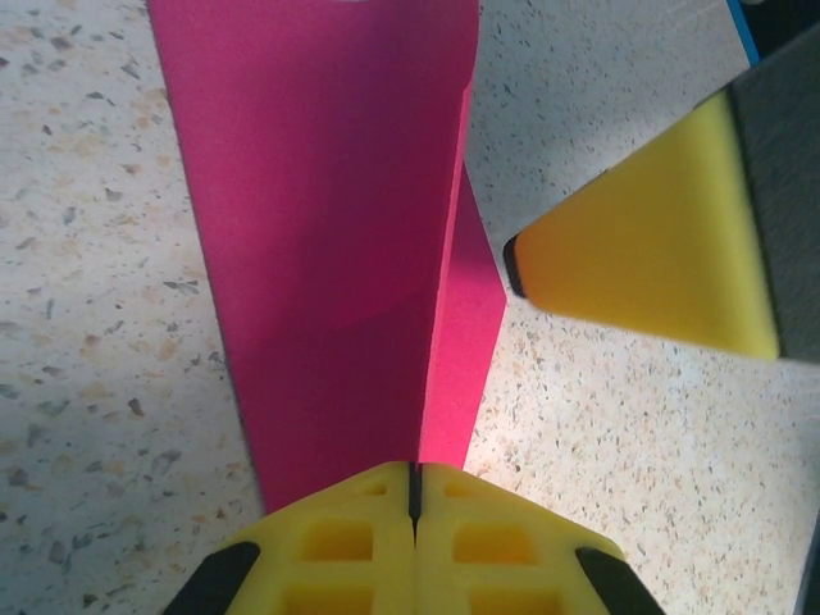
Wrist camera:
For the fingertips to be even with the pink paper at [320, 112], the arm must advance 8 centimeters.
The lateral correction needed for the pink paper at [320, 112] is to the left.
